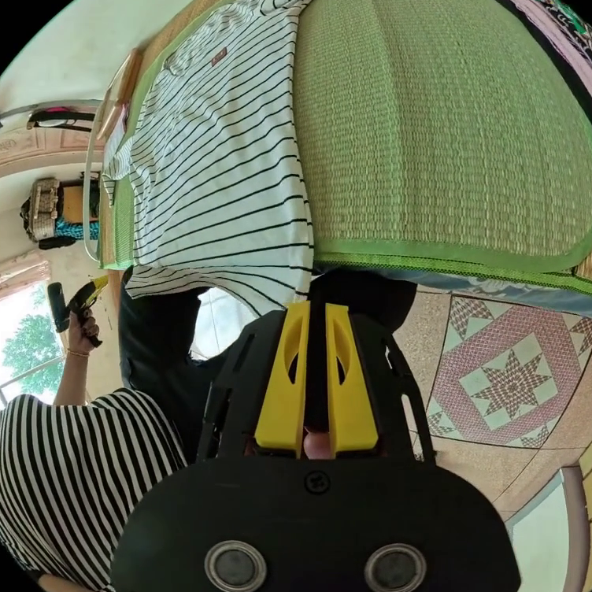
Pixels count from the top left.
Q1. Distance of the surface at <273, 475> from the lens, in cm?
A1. 4.3 cm

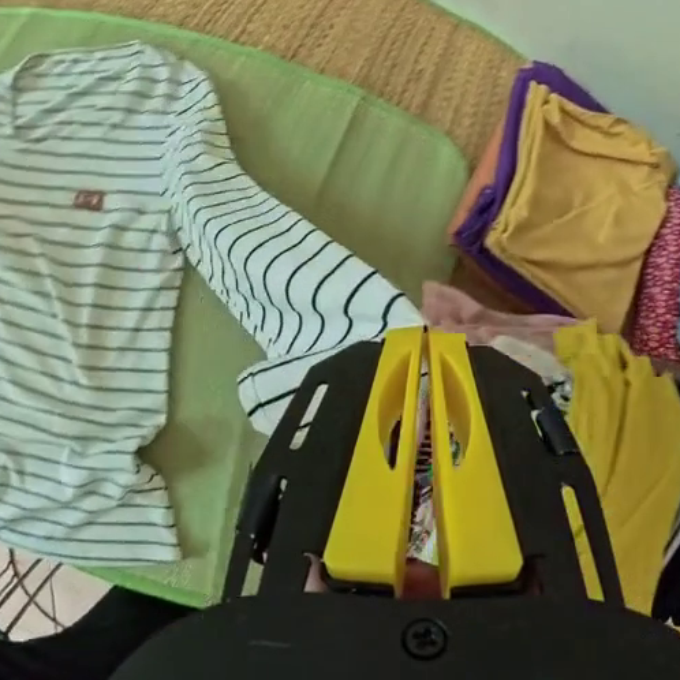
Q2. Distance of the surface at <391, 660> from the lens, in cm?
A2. 4.2 cm

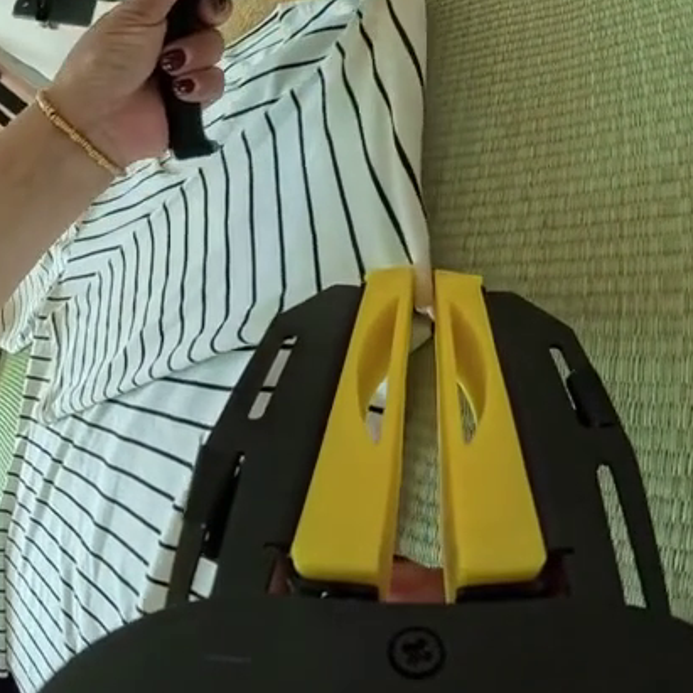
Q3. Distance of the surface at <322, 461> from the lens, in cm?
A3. 7.7 cm

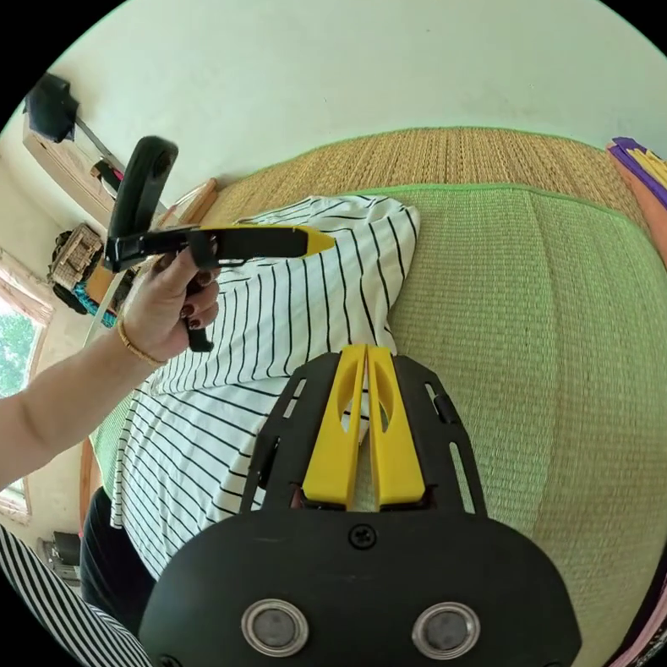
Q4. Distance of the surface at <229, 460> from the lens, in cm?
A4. 28.2 cm

